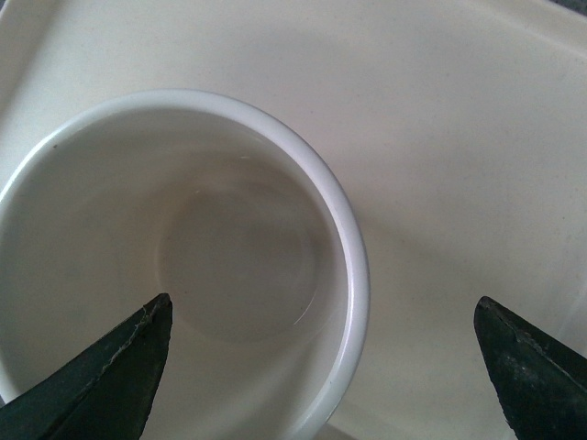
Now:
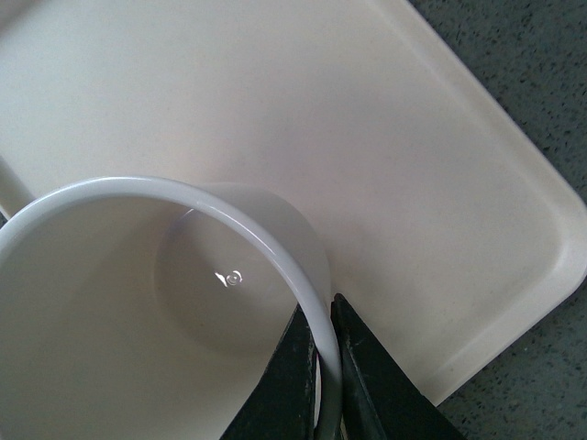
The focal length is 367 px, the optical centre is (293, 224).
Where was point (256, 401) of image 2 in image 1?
on the gripper
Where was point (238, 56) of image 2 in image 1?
[233, 61]
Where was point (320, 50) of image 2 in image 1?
[313, 22]
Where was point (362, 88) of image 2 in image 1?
[371, 40]
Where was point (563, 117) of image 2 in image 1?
out of view
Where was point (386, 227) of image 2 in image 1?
[456, 168]
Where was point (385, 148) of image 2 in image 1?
[420, 89]
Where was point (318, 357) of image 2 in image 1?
on the gripper
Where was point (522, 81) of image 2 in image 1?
out of view
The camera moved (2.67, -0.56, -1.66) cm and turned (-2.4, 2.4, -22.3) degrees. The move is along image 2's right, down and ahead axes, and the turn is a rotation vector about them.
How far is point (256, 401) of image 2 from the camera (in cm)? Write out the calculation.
In image 1: it moves with the camera, so can't triangulate
Depth by eye ≈ 6.2 cm
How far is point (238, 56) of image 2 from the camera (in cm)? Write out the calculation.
In image 1: (233, 61)
Lens distortion: small
With the camera's turn undone = (233, 61) rotated by (2.4, -2.4, 22.3) degrees = (287, 28)
Shift in x = 287 − 238 = 49 px
Pixels from centre = 287 − 293 = -6 px
Depth = (focal length × move right − pixels from centre × move ahead) / shift = (367 × 2.67 − (-6) × (-1.66)) / 49 = (979.89 − 9.96) / 49 = 969.93 / 49 = 19.8 cm
